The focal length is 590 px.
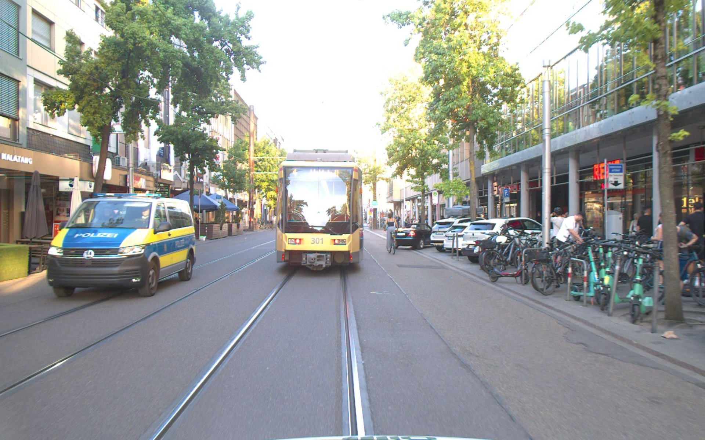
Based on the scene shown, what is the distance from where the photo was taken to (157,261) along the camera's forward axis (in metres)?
12.0

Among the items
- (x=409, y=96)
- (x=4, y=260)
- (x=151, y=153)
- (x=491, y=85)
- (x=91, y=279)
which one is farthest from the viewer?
(x=151, y=153)

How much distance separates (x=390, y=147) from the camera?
126 feet

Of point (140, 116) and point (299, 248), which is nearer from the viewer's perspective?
point (299, 248)

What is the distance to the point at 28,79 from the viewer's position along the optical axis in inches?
1032

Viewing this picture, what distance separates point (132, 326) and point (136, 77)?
637 inches

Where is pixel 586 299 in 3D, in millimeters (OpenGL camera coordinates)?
(4497, -1550, -11681)

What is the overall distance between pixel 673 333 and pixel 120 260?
940 centimetres

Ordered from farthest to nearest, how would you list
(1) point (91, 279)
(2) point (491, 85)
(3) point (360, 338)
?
(2) point (491, 85)
(1) point (91, 279)
(3) point (360, 338)

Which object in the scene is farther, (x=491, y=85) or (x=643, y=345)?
(x=491, y=85)

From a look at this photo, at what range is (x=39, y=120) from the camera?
2816 cm

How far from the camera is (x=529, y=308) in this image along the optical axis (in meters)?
10.8

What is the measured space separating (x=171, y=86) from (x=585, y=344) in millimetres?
22545

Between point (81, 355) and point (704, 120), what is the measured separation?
16.2m

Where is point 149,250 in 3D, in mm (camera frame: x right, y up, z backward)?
(-4092, -639, -11600)

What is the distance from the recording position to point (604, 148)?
22377mm

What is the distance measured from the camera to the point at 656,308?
410 inches

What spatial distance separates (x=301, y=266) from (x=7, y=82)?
15.9 meters

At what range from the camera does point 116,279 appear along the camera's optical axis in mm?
11166

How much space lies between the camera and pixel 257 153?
68.6 meters

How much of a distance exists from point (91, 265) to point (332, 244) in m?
6.02

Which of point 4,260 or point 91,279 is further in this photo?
point 4,260

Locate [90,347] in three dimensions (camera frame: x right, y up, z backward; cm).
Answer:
(-326, -152, -720)
